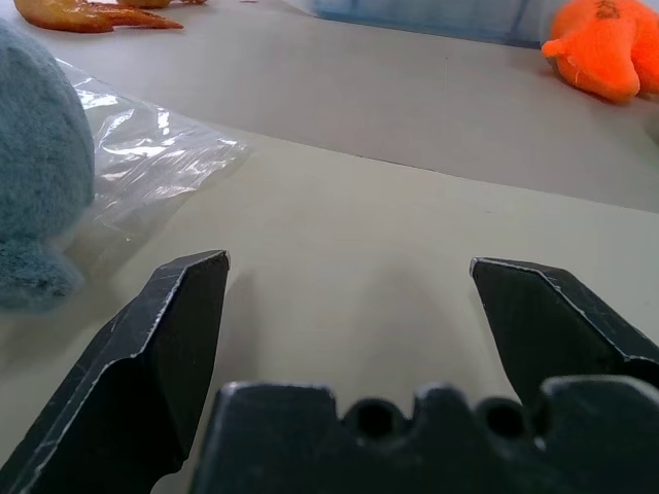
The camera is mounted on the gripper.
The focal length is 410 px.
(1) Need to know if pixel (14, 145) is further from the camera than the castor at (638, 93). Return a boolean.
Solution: castor not visible
(2) In terms of depth, which comes first from the camera: the bag at (155, 154) or pixel (532, 294)?
Solution: pixel (532, 294)
(3) Depth to pixel (237, 145), please.
Solution: approximately 6.8 inches
